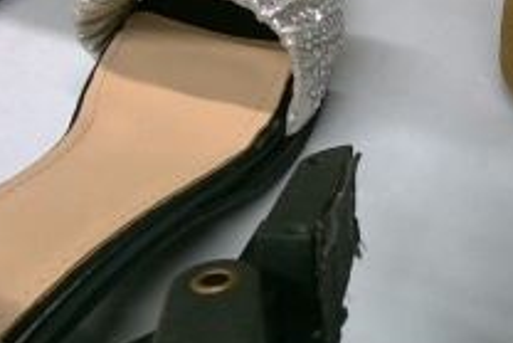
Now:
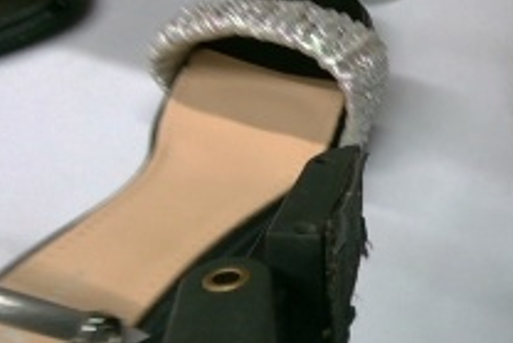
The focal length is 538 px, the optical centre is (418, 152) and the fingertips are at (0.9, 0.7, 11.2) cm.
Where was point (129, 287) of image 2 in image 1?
[11, 284]
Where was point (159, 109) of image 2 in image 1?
[87, 79]
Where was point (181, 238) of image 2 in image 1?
[87, 223]
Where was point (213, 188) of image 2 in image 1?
[135, 165]
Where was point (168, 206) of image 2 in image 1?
[78, 186]
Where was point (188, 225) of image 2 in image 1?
[98, 209]
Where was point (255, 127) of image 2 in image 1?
[192, 95]
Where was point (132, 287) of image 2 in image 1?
[14, 284]
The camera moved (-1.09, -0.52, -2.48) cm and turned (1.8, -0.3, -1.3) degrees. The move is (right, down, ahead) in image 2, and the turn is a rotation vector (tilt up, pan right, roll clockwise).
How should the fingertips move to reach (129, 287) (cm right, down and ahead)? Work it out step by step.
Same point in image 1: (11, 284)
Lens distortion: small
Corrected for the turn = (11, 284) rotated by (-1.8, 0.3, 1.3) degrees = (9, 292)
Parallax in x = 9 - 129 = -120 px
Pixels from centre = 9 - 418 = -409 px
Depth = (focal length * move right - pixels from centre * move ahead) / parallax = (538 * (-1.09) - (-409) * (-2.48)) / (-120) = (-586.42 - 1014.32) / (-120) = -1600.74 / (-120) = 13.3 cm
Right of the camera = (x - centre x) * depth / focal length = (129 - 418) * 13.3 / 538 = -7.1 cm
Down from the camera = (y - centre y) * depth / focal length = (287 - 152) * 13.3 / 538 = 3.3 cm
From the fingertips = (right, down, depth) - fingertips = (-7.1, 3.3, 13.3) - (0.9, 0.7, 11.2) = (-8.0, 2.6, 2.1) cm
Between the fingers? no
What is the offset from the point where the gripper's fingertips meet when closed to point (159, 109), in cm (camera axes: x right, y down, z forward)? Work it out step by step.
Same point in image 1: (87, 79)
Lens distortion: small
Corrected for the turn = (87, 79) rotated by (-1.8, 0.3, 1.3) degrees = (94, 89)
Parallax in x = 94 - 159 = -65 px
Pixels from centre = 94 - 418 = -324 px
Depth = (focal length * move right - pixels from centre * move ahead) / parallax = (538 * (-1.09) - (-324) * (-2.48)) / (-65) = (-586.42 - 803.52) / (-65) = -1389.94 / (-65) = 21.4 cm
Right of the camera = (x - centre x) * depth / focal length = (159 - 418) * 21.4 / 538 = -10.3 cm
Down from the camera = (y - centre y) * depth / focal length = (109 - 152) * 21.4 / 538 = -1.7 cm
From the fingertips = (right, down, depth) - fingertips = (-10.3, -1.7, 21.4) - (0.9, 0.7, 11.2) = (-11.2, -2.4, 10.2) cm
Between the fingers? no
